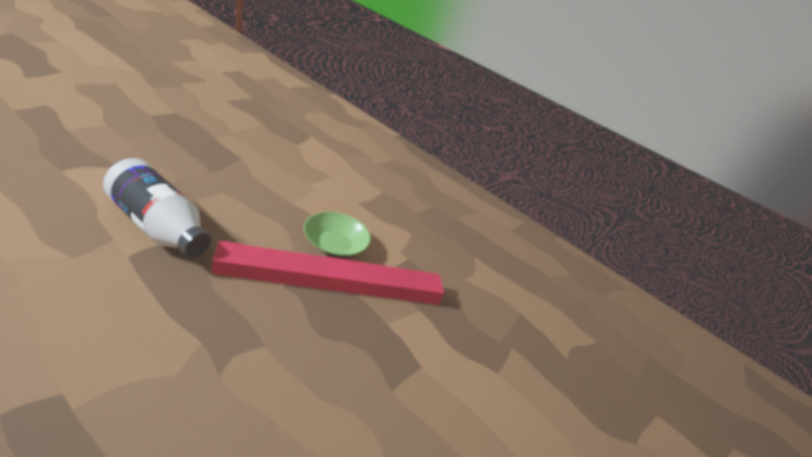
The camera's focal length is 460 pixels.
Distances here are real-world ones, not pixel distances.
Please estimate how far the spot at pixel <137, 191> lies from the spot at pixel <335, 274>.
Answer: about 221mm
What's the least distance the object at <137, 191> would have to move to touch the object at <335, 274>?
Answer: about 7mm
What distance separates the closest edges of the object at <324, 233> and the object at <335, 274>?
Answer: about 8mm
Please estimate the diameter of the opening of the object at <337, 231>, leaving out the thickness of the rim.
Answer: about 79mm
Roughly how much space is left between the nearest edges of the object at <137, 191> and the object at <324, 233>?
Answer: about 107mm
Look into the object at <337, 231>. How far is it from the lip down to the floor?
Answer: about 16mm
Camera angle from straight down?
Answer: about 56°
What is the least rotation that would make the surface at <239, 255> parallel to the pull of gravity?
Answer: about 90°
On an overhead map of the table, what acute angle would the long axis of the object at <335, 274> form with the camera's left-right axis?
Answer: about 7°
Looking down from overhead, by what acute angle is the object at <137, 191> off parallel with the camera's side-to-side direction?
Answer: about 37°
